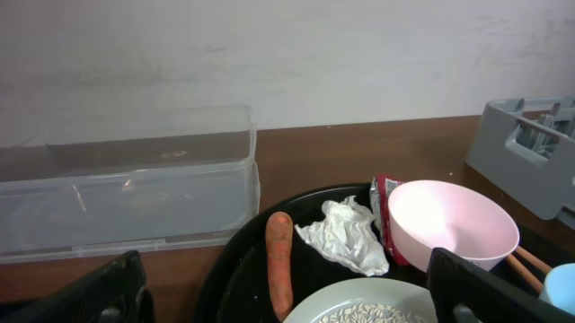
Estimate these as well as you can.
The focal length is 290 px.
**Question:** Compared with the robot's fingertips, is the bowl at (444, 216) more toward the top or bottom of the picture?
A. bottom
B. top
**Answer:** B

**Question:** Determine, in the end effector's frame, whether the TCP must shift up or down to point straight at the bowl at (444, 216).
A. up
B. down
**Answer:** B

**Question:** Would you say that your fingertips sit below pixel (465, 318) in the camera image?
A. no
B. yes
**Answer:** A

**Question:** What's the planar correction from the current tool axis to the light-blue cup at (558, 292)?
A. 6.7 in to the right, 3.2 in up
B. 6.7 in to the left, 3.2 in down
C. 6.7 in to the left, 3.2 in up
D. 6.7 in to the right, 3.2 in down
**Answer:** D

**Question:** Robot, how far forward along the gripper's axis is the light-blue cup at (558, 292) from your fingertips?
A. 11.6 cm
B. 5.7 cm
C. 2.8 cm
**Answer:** B

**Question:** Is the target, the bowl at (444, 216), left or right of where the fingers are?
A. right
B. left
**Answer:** A

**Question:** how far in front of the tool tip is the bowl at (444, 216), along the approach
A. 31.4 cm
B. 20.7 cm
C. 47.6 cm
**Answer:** B

